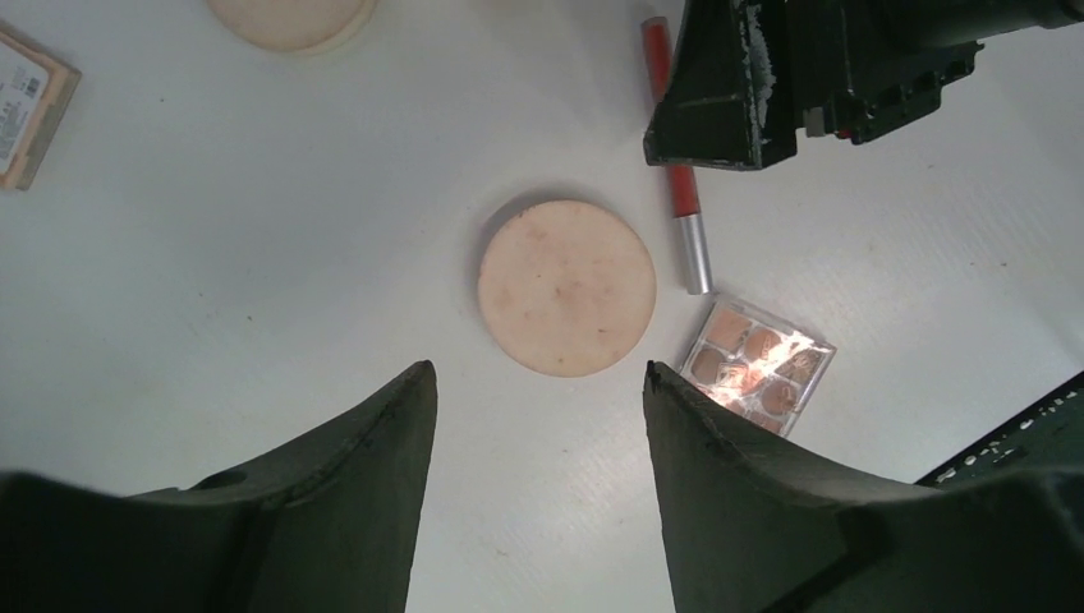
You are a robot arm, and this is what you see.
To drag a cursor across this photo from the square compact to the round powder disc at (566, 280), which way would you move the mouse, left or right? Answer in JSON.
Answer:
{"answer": "left"}
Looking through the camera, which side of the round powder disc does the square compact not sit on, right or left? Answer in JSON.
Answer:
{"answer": "left"}
